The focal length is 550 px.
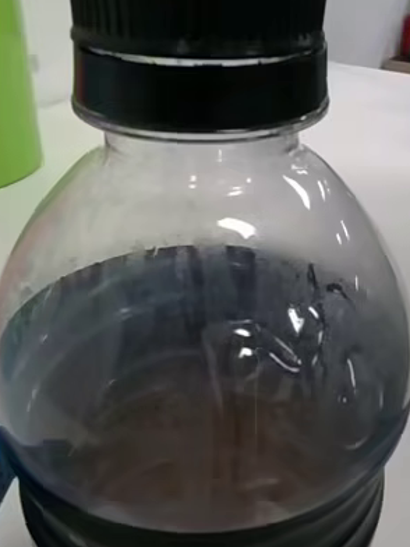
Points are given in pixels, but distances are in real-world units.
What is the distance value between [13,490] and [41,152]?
0.333 metres

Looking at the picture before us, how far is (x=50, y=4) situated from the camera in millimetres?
588

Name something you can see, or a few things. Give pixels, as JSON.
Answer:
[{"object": "bottle", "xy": [202, 367]}]

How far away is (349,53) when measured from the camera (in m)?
1.199

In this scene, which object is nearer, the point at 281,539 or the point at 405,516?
the point at 281,539

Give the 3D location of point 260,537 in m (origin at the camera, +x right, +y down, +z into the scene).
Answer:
(0.007, 0.035, 0.074)

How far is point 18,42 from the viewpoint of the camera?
41.9 cm

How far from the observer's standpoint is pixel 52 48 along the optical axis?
23.94 inches

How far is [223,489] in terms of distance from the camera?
73 mm

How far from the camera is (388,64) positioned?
1.401 metres

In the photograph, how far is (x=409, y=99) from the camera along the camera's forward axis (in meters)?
0.663

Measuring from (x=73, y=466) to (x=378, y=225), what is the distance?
34.5 centimetres

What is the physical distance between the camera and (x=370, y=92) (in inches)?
27.10

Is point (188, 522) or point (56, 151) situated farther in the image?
point (56, 151)

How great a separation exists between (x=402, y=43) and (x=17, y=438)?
1.586m

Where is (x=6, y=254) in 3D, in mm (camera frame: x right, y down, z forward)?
(-125, -12, 354)

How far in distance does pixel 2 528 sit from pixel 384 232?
0.289 meters
